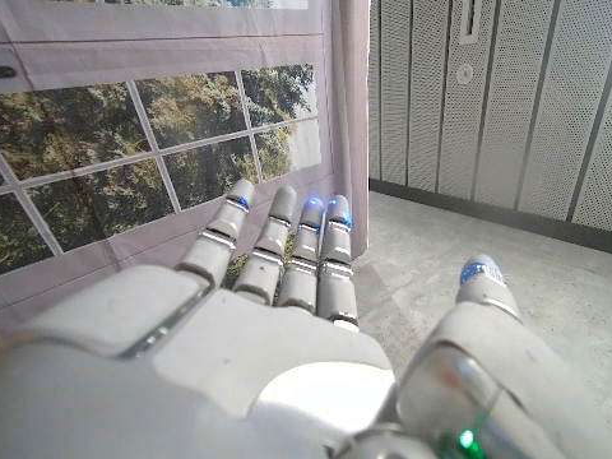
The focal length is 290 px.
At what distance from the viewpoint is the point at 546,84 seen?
0.92 metres

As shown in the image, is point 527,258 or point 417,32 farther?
point 417,32

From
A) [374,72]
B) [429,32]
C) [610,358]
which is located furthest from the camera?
[374,72]

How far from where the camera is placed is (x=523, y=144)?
1026mm

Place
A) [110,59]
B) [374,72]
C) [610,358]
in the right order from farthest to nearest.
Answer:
[374,72]
[610,358]
[110,59]

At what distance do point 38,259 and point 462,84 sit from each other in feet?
4.63

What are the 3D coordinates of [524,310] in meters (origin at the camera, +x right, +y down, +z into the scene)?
(0.634, 0.216, 0.740)

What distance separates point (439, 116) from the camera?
1.28 metres

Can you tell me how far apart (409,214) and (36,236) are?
1.30 metres

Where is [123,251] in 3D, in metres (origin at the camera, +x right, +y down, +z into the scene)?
(-0.344, 0.041, 0.602)

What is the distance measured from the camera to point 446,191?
53.73 inches

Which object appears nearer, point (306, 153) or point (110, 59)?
point (110, 59)

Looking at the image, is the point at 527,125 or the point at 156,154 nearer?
the point at 156,154

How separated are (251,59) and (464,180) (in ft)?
3.54

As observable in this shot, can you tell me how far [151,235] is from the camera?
0.62m

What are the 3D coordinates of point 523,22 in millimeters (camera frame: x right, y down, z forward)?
(764, -672, 926)

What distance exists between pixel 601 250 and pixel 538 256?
0.23 m

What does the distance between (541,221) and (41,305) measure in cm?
149.6

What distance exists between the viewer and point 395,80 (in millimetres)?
1417

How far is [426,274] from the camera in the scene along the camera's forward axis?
37.63 inches

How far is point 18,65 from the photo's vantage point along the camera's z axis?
466mm

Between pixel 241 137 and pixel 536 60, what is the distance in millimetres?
1051

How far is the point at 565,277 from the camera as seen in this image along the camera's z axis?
82.3cm
